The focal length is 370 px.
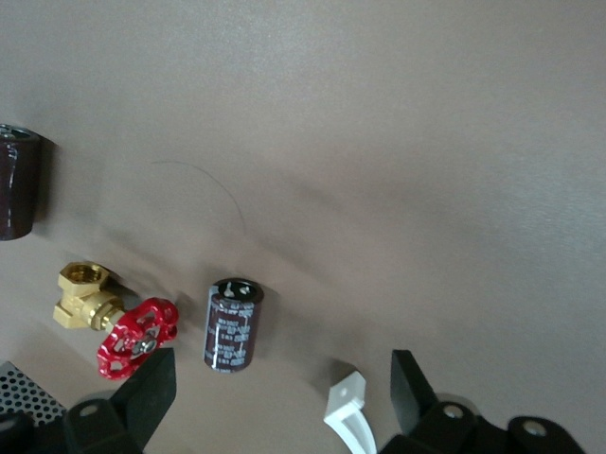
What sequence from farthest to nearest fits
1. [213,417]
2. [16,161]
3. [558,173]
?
[213,417] → [16,161] → [558,173]

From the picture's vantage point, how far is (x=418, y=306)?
0.205 m

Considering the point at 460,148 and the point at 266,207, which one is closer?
the point at 460,148

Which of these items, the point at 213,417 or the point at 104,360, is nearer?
the point at 104,360

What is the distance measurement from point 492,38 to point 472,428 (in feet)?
0.517

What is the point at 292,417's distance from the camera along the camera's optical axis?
24.4 centimetres

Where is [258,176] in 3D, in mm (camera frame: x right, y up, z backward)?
(-25, 29, -198)

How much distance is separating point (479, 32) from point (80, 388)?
0.337 metres

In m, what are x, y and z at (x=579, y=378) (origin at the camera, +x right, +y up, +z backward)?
(0.153, -0.082, -0.203)

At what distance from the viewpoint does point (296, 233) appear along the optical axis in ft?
0.670

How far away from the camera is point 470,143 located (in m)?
0.176

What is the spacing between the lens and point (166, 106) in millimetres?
195

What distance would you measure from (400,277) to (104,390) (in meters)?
0.229

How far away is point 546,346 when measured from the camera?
20.0cm

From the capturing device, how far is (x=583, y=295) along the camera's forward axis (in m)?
0.189

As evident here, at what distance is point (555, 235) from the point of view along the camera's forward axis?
182 mm

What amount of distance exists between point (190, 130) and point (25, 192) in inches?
4.23

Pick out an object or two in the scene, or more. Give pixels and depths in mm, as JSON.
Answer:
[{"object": "dark cylinder", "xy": [17, 183], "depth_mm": 205}, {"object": "perforated grey box", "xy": [24, 390], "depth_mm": 270}, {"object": "white curved bracket", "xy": [347, 410], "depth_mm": 204}]
